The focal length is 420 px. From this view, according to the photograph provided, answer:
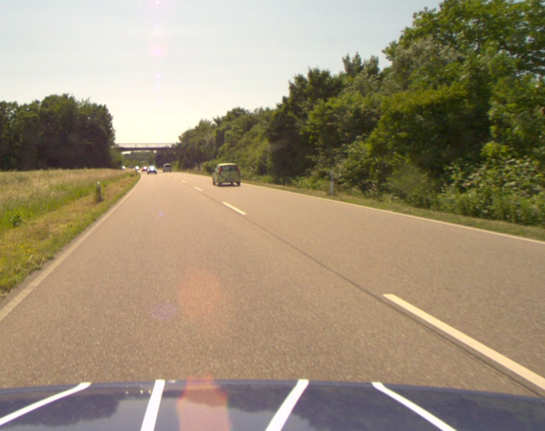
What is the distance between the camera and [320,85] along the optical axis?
31593mm

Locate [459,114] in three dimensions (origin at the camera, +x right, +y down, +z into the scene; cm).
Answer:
(637, -376, 1732)

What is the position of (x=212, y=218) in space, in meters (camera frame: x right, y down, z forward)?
(-1.91, 0.09, 12.83)

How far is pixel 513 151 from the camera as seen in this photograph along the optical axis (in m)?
15.2

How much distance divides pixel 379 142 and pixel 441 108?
3249mm

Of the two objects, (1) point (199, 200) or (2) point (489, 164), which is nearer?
(2) point (489, 164)

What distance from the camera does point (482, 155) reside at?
55.0 ft

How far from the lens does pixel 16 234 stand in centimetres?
973

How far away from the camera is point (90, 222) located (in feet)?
36.6

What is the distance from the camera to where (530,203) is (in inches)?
510

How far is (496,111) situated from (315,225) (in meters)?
7.52

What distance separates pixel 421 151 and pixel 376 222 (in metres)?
7.01

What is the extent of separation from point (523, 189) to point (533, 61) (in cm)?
2367

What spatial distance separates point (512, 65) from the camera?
1490 centimetres

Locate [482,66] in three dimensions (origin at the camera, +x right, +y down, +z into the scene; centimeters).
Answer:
(688, -525, 1662)

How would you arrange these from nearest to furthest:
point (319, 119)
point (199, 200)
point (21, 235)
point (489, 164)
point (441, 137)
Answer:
1. point (21, 235)
2. point (489, 164)
3. point (441, 137)
4. point (199, 200)
5. point (319, 119)

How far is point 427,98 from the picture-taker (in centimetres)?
1744

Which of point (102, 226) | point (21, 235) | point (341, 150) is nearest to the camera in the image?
point (21, 235)

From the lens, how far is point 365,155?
22.3m

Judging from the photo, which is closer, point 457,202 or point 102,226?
point 102,226

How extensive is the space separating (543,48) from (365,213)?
1087 inches

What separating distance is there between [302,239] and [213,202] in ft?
29.5

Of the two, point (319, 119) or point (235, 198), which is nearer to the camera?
point (235, 198)
